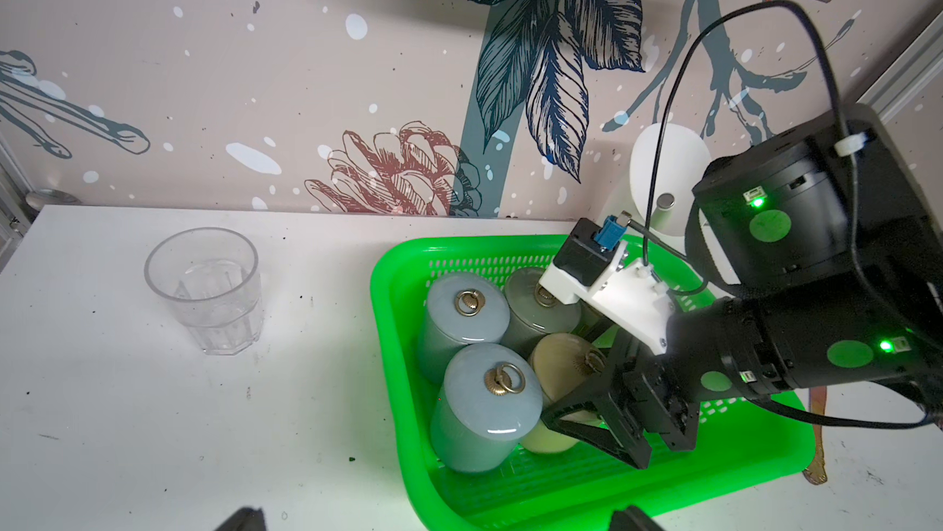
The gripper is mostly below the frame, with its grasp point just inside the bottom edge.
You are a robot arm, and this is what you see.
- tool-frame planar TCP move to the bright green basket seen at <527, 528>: Right 6 centimetres, down 13 centimetres
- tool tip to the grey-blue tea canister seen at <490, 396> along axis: 14 centimetres
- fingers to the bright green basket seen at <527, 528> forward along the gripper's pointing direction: 9 centimetres
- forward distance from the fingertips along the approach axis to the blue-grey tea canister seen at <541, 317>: 23 centimetres
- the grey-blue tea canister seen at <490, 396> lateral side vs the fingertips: Right
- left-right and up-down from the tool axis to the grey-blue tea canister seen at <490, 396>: Right 4 centimetres, down 8 centimetres
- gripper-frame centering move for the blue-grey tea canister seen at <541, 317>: Right 9 centimetres, down 7 centimetres
